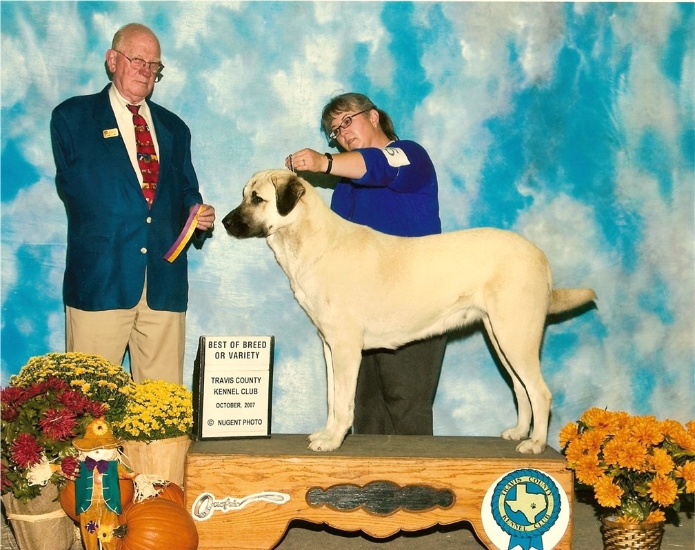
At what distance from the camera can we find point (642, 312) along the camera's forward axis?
5.52 meters

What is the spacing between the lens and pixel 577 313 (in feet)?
18.1

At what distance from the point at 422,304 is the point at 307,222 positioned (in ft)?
2.63

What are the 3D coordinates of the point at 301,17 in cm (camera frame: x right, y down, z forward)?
(-33, -183, 519)

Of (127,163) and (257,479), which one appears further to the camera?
(127,163)

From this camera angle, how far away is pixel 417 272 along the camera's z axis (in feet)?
13.6

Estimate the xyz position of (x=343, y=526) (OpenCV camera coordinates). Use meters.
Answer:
(-0.02, 1.30, 3.79)

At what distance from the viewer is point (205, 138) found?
5215 millimetres

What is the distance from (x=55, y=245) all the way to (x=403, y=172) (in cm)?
251

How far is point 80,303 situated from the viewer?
14.6 feet

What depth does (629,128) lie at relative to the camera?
545 centimetres

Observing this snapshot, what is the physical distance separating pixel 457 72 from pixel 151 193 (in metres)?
2.37

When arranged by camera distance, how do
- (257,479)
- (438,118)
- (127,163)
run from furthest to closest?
1. (438,118)
2. (127,163)
3. (257,479)

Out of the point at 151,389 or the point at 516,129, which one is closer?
the point at 151,389

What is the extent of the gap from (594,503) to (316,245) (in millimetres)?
2903

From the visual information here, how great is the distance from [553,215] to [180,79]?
9.43 ft

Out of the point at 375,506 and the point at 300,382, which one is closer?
the point at 375,506

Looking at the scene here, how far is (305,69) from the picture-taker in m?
5.24

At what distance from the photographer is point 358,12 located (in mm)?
5215

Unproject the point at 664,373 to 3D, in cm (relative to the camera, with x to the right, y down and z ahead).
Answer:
(241, 75, 555)

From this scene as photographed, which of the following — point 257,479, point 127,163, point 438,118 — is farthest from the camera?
point 438,118

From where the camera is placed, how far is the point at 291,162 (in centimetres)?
409

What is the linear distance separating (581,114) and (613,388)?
2.07m
